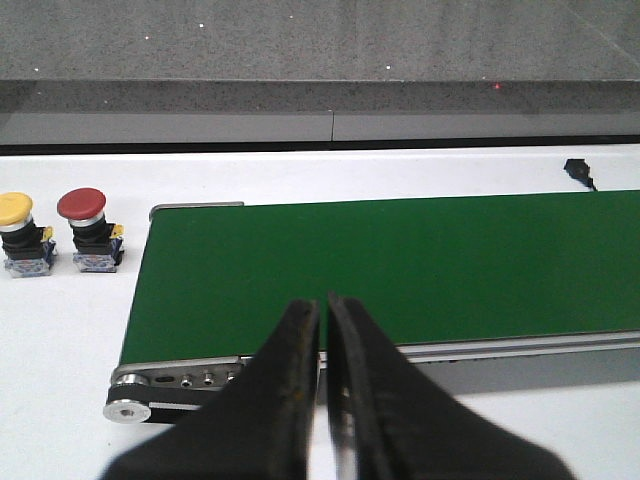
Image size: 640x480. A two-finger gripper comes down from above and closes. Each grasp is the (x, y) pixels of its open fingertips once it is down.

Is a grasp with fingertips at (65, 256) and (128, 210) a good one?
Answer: Yes

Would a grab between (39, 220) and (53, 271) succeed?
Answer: No

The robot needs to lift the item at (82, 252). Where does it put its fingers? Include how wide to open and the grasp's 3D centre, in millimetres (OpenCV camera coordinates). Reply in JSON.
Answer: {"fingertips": [[53, 240], [126, 217]], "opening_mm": 60, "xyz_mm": [-203, 9, 435]}

